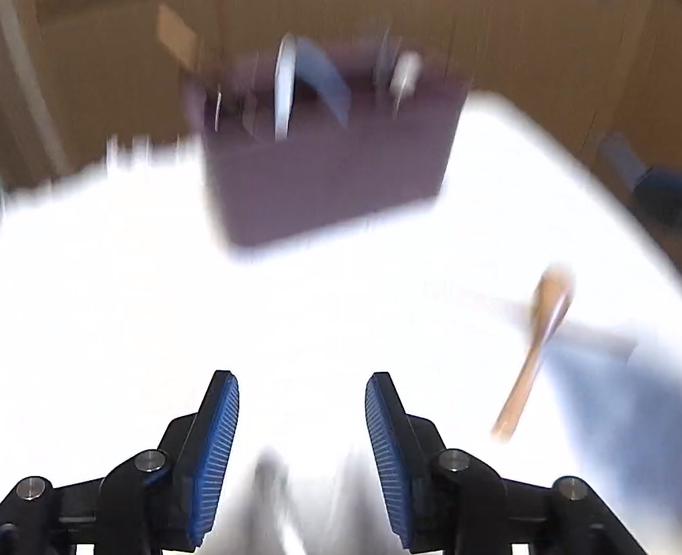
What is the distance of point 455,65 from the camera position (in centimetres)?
71.3

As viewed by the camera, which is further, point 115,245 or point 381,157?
point 115,245

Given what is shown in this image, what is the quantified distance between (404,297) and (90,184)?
0.313 m

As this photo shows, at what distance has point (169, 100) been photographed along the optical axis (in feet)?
2.618

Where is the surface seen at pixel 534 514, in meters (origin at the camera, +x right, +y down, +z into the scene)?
(0.039, 0.046, 0.065)

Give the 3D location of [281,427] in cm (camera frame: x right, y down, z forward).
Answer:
(-3.2, 8.4, 21.8)

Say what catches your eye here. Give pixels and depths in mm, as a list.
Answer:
- wooden spoon [538,344]: 258 mm
- white cloth [119,303]: 261 mm

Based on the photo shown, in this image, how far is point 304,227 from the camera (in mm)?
284

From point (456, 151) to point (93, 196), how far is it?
14.22 inches

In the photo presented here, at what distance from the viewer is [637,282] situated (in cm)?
30.2

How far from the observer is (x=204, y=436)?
0.083m

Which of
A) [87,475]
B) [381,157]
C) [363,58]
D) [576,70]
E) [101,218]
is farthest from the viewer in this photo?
[576,70]

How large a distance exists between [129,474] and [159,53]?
879mm

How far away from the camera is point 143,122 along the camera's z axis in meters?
0.841

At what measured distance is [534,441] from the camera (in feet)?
0.709

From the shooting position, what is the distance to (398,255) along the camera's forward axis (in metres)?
0.303

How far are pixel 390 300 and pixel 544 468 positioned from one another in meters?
0.150

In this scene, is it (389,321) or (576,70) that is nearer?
(389,321)
